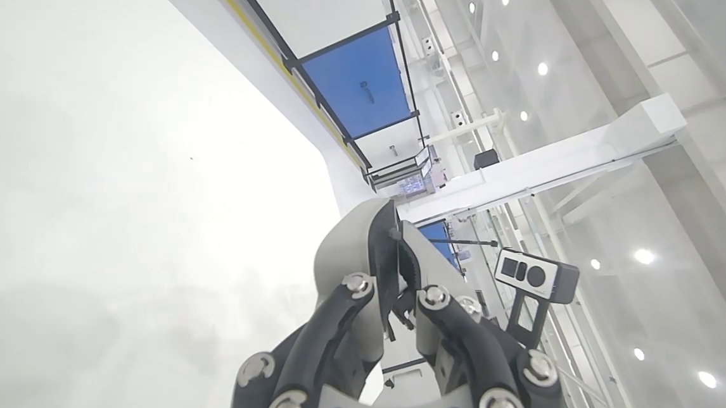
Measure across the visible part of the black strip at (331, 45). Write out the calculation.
Real size: about 79.9 cm
Edge pixels: (287, 66), (399, 15)
Apparent size = sqrt((399 - 287)^2 + (66 - 15)^2) = 123 px
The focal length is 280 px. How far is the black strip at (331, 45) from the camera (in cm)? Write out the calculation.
Distance = focal length * real size / apparent size = 280 * 79.9 / 123 = 181.9 cm
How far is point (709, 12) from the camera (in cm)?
273.5
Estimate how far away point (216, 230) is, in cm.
29.0
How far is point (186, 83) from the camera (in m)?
0.307
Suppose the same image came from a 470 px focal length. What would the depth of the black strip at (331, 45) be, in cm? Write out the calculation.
Distance = focal length * real size / apparent size = 470 * 79.9 / 123 = 305.3 cm
